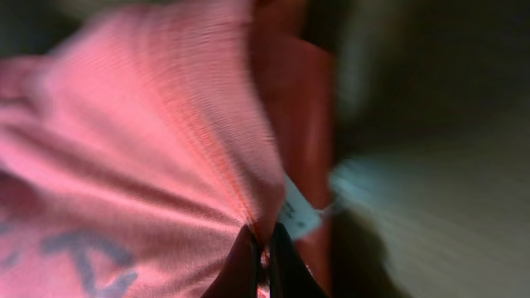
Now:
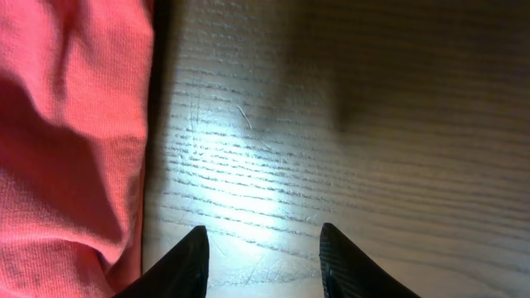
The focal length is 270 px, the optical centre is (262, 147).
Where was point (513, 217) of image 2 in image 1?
out of view
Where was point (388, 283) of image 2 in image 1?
on the gripper
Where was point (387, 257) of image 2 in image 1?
out of view
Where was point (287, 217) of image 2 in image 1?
out of view
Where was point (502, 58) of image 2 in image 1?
out of view
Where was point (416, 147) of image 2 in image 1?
out of view
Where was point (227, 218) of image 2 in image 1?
out of view
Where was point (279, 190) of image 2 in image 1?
out of view
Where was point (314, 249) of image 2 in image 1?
out of view
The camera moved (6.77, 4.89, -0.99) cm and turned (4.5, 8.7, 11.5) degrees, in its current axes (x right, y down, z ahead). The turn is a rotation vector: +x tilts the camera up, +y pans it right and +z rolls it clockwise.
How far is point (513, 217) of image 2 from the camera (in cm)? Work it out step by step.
In image 1: out of view, so can't triangulate
Depth ≈ 13.0 cm
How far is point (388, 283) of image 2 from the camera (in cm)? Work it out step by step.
In image 1: it moves with the camera, so can't triangulate
Depth ≈ 5.7 cm
